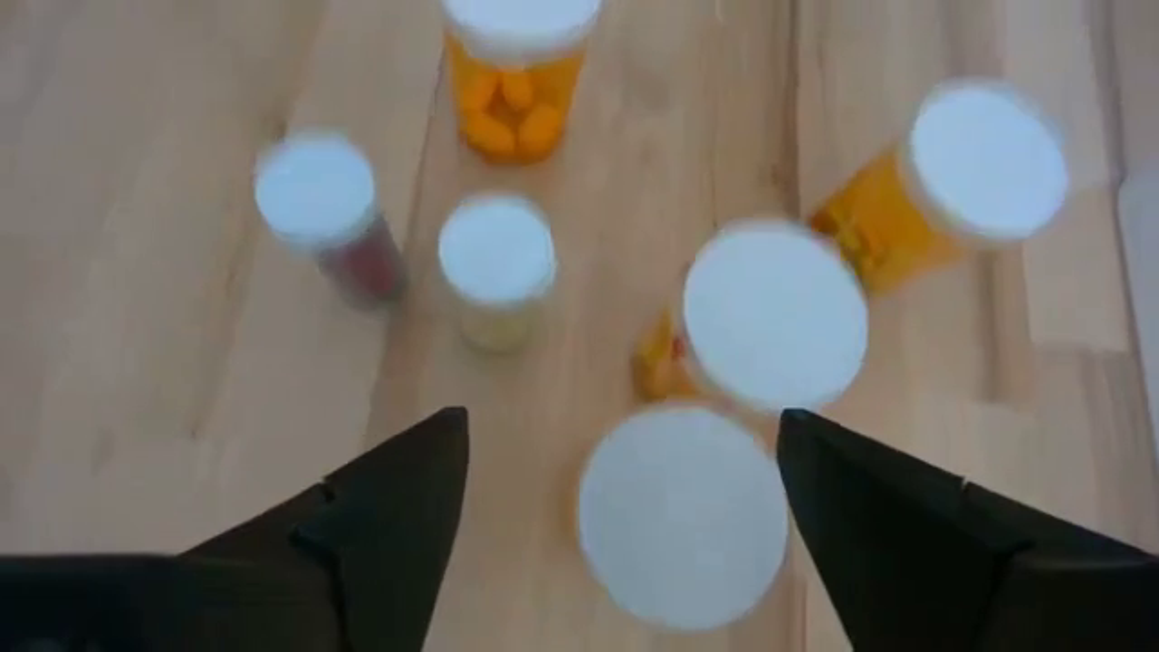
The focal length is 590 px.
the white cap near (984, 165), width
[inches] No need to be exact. My estimate is 2 in.
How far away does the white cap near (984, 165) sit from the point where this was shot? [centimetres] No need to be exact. It's 15 cm away.
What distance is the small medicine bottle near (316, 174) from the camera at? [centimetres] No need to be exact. 14 cm, roughly.
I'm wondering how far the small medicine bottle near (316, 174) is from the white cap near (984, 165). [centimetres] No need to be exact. Around 17 cm.
